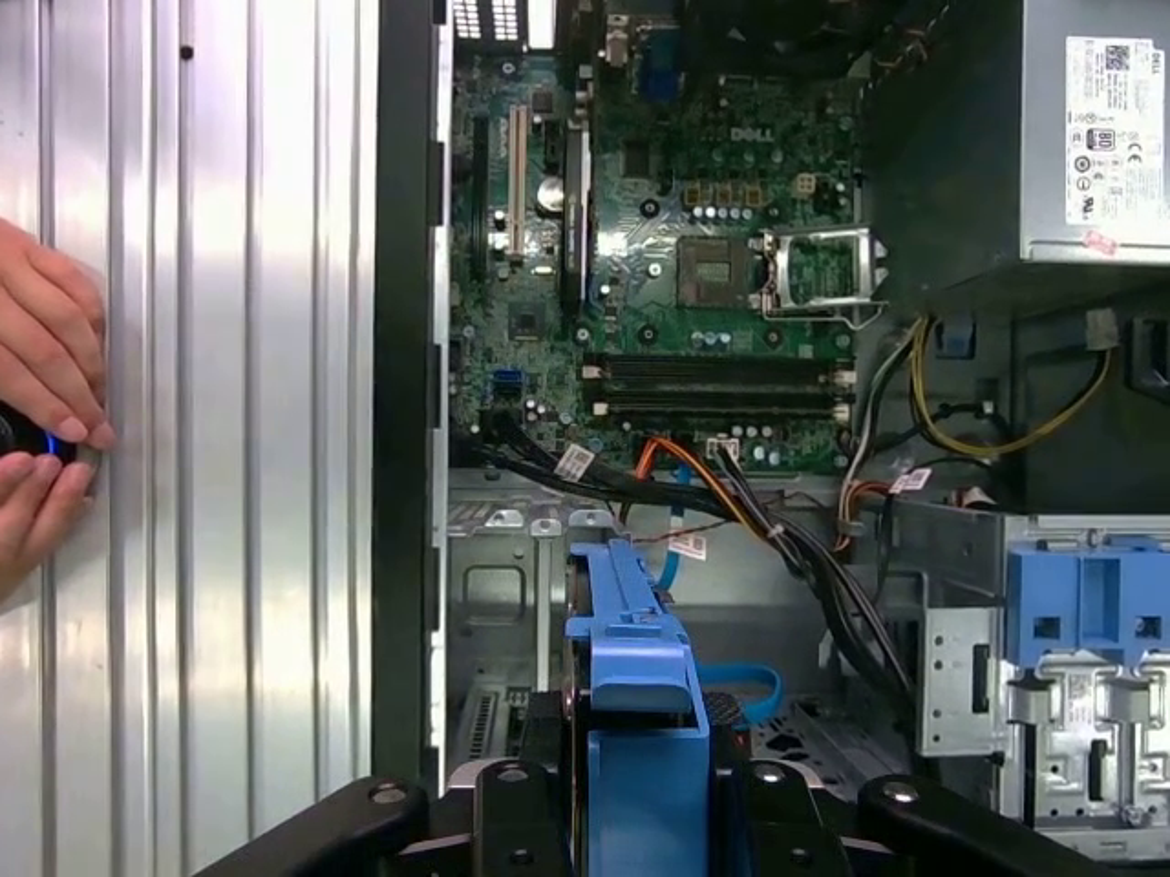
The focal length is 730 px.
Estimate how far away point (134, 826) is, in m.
0.43
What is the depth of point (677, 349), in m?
0.43
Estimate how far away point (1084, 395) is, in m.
0.38
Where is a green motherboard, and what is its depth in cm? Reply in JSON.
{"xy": [721, 163], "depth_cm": 43.1}
